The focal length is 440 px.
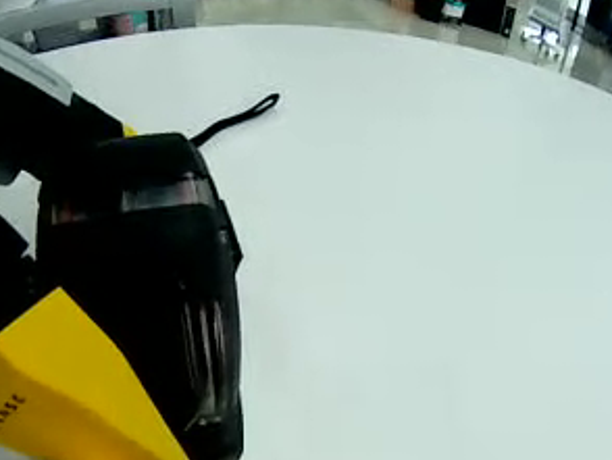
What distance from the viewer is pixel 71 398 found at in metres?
0.06

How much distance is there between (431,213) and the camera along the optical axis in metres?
0.24

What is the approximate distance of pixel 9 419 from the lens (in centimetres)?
5.8

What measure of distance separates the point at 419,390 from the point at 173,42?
38.7 centimetres

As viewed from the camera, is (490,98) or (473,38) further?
(473,38)

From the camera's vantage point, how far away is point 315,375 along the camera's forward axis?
155 millimetres

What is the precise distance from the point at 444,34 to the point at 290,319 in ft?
12.79

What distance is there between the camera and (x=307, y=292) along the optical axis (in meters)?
0.18

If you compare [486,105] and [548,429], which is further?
[486,105]

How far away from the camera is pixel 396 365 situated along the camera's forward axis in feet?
0.54

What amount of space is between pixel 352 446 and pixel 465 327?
80 millimetres

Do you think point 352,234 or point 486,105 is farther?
point 486,105

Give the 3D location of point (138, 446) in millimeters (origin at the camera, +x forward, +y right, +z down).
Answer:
(69, -30, 40)

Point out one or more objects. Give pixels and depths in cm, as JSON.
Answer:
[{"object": "tape measure", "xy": [155, 292], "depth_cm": 8.3}]

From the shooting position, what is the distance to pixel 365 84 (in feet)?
1.21

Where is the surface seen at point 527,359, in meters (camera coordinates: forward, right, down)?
(0.181, 0.106, 0.051)

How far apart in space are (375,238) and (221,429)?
0.466ft

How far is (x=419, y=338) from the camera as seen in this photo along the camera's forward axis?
0.581 ft
